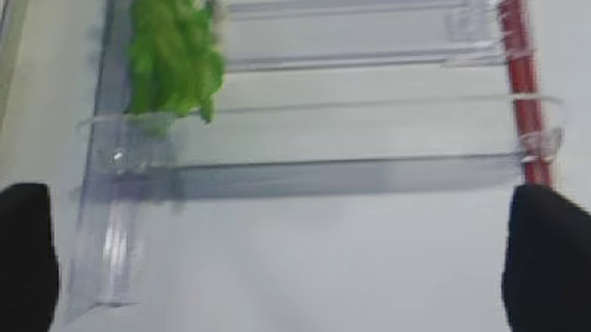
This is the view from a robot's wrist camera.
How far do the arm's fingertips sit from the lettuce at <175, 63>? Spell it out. Thirteen centimetres
